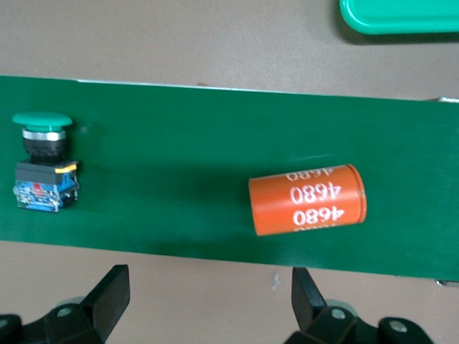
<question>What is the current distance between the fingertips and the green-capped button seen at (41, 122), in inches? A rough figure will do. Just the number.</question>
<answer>7</answer>
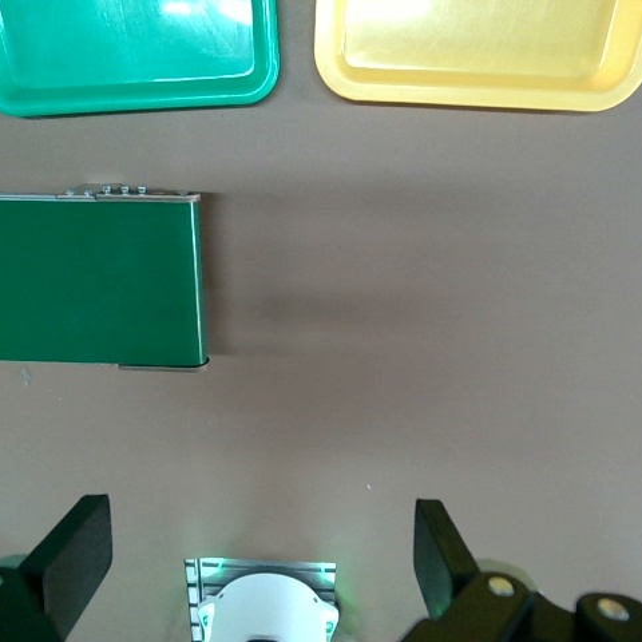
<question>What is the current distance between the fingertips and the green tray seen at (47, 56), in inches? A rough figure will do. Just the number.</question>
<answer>18</answer>
